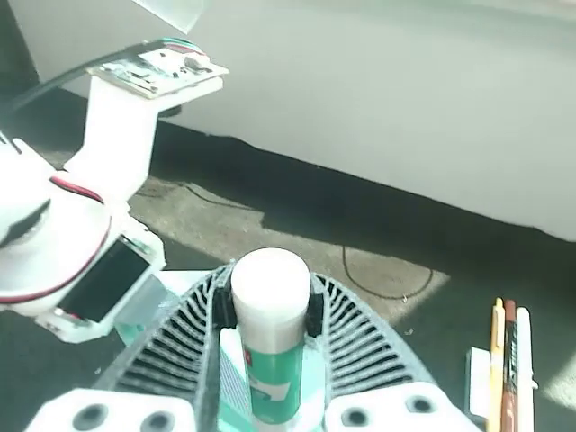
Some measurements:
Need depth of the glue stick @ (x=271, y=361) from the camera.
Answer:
12.8 cm.
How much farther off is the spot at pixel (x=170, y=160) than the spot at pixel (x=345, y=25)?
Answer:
16.0 cm.
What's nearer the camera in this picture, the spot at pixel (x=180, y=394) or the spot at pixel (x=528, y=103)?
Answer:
The spot at pixel (x=180, y=394).
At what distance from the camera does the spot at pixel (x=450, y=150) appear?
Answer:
48.2 cm.
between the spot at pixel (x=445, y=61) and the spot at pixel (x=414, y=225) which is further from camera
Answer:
The spot at pixel (x=414, y=225).
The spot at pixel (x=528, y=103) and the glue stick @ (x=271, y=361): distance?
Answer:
40.8 cm.
